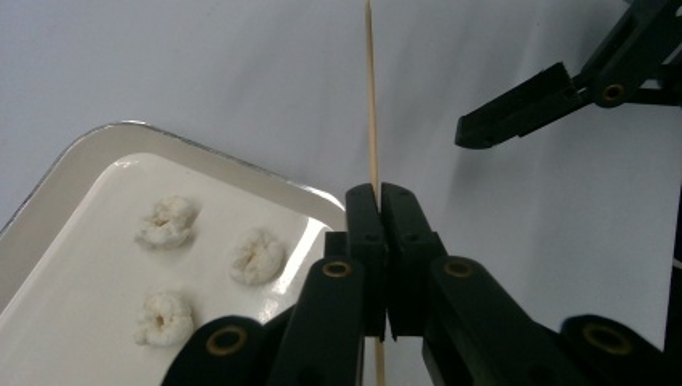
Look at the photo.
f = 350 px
Estimate the distance between the camera and pixel (489,190).
It's roughly 165 millimeters from the lens.
Estimate the distance between the camera and pixel (520,296).
It's roughly 149 millimeters from the lens.
Estimate the distance between the camera and pixel (127,57).
It's roughly 204 millimeters from the lens.
Estimate the distance between the camera and pixel (462,84).
It's roughly 187 millimeters from the lens.
Estimate the distance between the camera and pixel (661,32).
It's roughly 93 millimeters from the lens.
